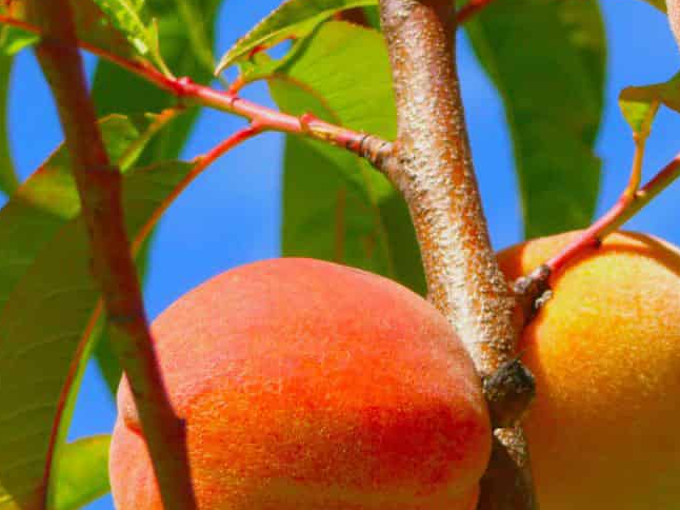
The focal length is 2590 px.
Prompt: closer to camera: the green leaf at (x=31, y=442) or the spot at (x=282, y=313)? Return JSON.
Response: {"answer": "spot at (x=282, y=313)"}

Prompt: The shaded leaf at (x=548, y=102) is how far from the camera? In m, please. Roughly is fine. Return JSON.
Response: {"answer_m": 0.63}

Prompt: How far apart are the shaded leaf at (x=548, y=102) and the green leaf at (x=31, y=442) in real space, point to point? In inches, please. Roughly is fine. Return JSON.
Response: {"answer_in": 7}

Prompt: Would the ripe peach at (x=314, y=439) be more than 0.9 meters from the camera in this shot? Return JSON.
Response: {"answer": false}

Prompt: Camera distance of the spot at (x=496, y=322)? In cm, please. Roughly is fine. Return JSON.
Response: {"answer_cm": 45}

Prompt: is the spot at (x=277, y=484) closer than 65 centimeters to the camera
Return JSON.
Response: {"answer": true}

